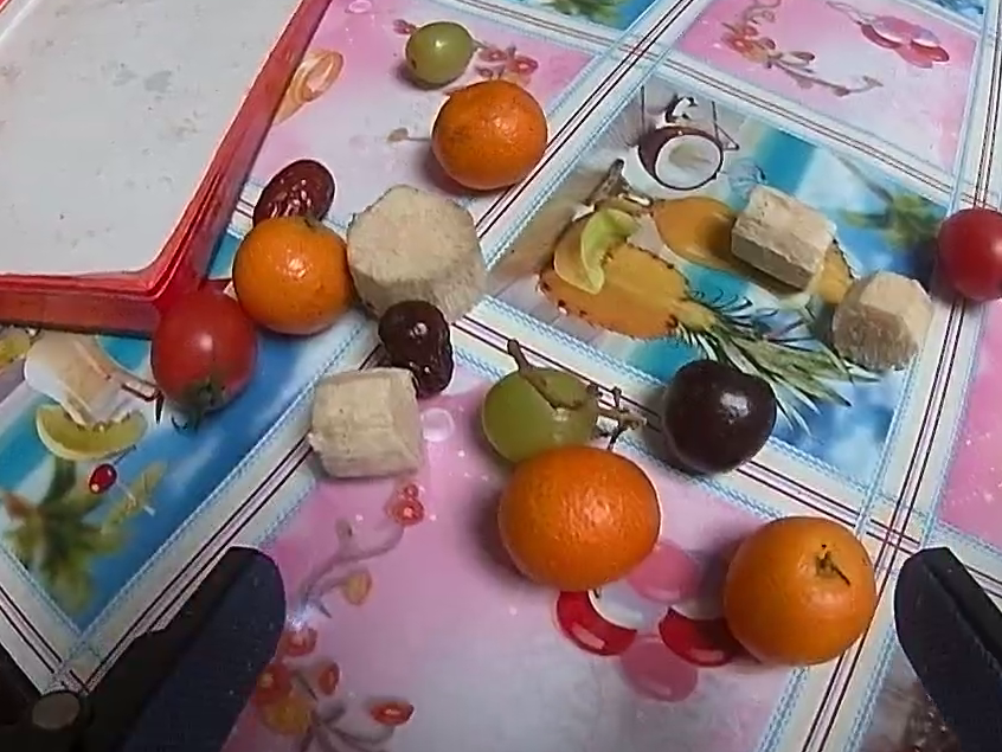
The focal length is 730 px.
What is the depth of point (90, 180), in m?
0.214
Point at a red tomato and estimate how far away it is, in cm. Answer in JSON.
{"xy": [207, 338], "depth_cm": 16.5}
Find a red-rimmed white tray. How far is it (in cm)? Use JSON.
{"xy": [56, 161], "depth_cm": 21.7}
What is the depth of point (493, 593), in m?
0.161
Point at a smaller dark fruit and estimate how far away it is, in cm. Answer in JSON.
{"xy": [411, 333], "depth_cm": 17.3}
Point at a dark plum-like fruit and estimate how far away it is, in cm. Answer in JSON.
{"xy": [720, 413], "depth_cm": 16.9}
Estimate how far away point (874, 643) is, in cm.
15.9
